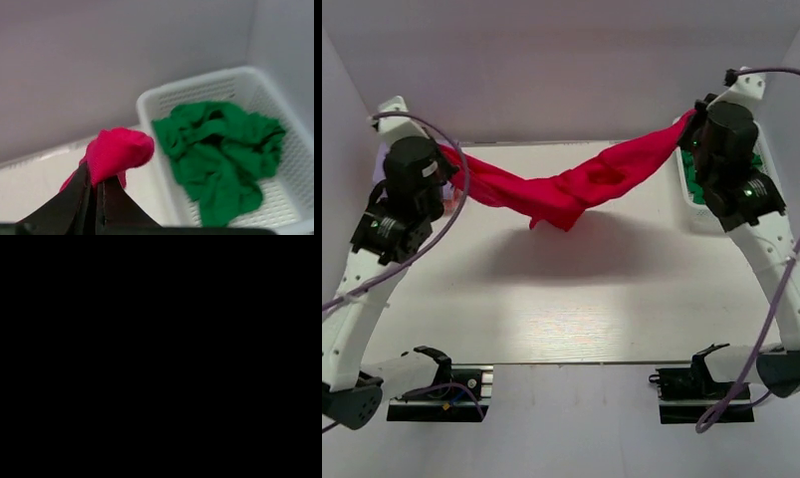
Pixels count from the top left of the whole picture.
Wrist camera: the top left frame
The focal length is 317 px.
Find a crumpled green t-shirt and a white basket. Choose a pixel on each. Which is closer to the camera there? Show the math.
Crumpled green t-shirt: pixel (220, 150), depth ~ 59.8 cm
White basket: pixel (312, 194), depth ~ 52.1 cm
Compare the depths: 52.1 < 59.8
Answer: white basket
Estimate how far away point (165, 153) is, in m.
0.62
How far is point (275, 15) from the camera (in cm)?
54.6
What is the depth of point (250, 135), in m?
0.58
